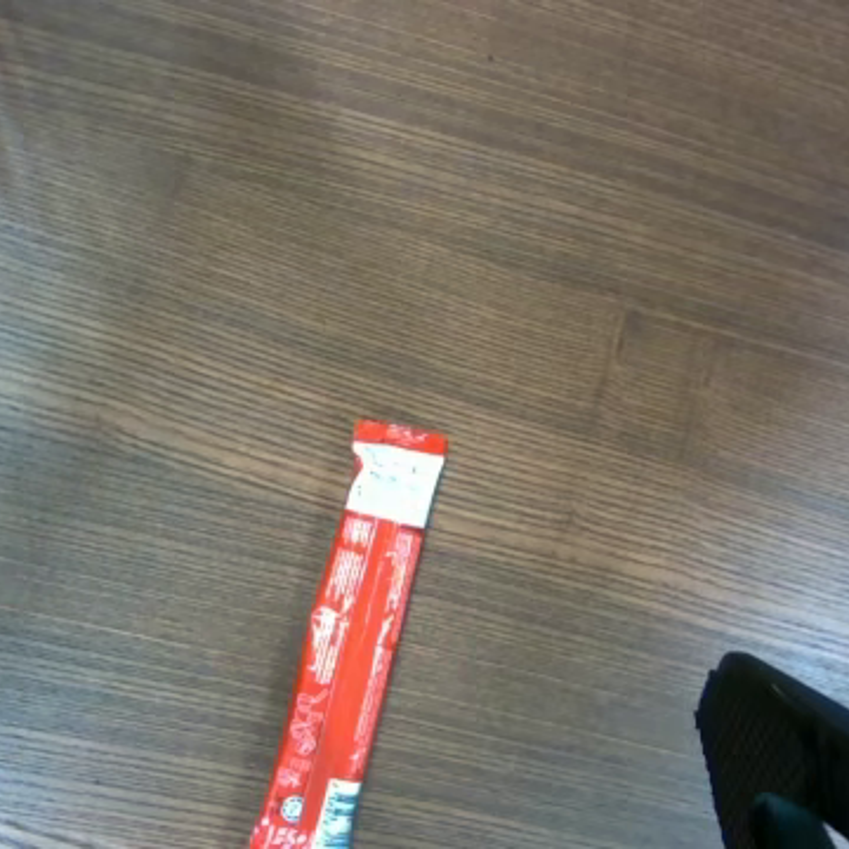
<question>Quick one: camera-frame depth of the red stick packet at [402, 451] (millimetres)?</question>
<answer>Its depth is about 254 mm.</answer>
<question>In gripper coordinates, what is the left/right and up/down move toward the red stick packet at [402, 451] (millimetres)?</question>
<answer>Shift 25 mm right and 47 mm down.</answer>
